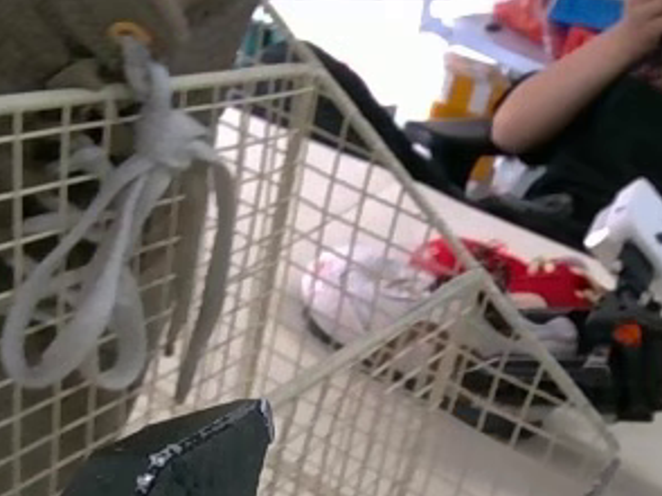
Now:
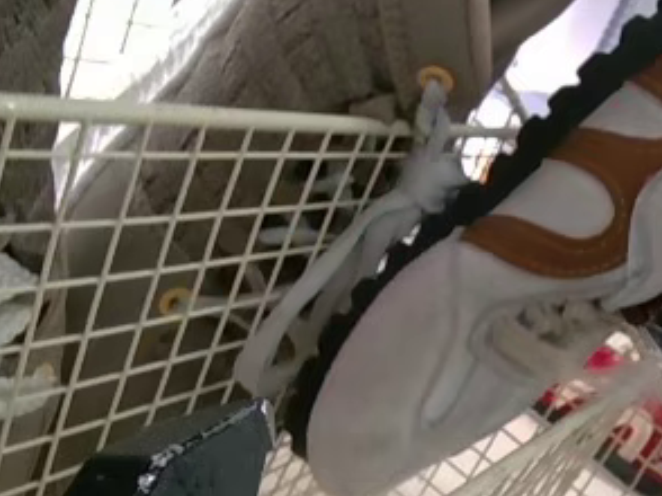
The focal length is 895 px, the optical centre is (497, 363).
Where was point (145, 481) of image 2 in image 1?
on the gripper
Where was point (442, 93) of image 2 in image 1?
[142, 47]
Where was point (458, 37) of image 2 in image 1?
out of view
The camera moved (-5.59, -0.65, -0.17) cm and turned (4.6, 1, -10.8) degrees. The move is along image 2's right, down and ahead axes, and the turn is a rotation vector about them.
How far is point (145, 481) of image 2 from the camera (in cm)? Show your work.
In image 1: it moves with the camera, so can't triangulate
Estimated depth ≈ 7.2 cm
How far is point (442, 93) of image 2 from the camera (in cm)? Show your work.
In image 1: (142, 47)
Lens distortion: small
Corrected for the turn = (142, 47) rotated by (-4.6, -1, 10.8) degrees = (192, 63)
Parallax in x = 192 − 442 = -250 px
Pixels from centre = 192 − 497 = -305 px
Depth = (focal length × move right − pixels from centre × move ahead) / parallax = (895 × (-5.59) − (-305) × (-0.17)) / (-250) = (-5003.05 − 51.85) / (-250) = -5054.9 / (-250) = 20.2 cm
